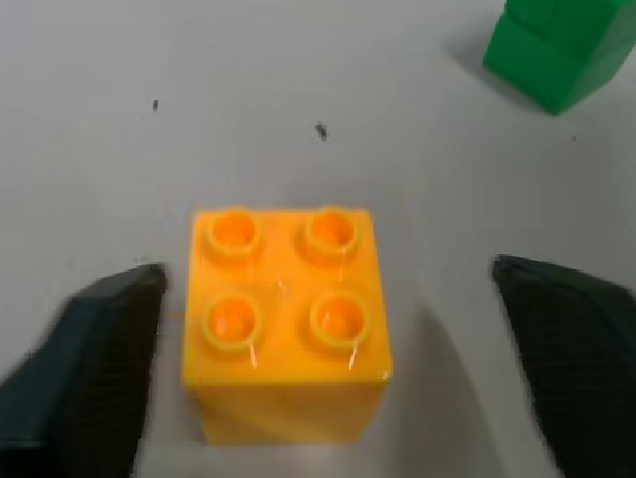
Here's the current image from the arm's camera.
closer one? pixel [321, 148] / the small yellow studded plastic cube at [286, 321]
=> The small yellow studded plastic cube at [286, 321] is closer to the camera.
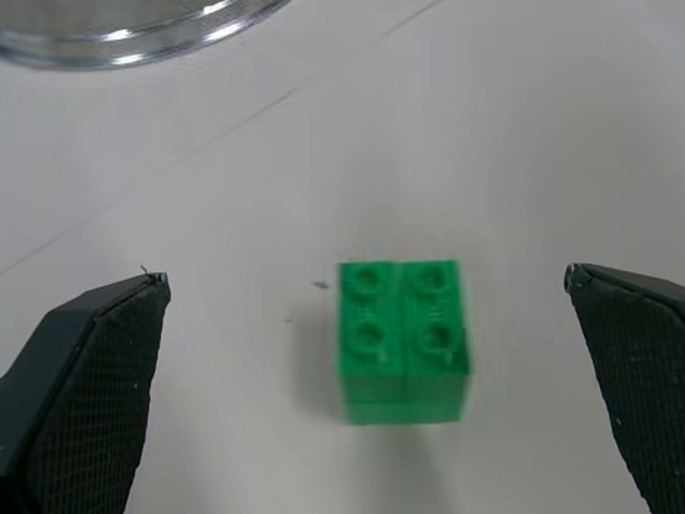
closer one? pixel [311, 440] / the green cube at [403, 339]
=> The green cube at [403, 339] is closer to the camera.
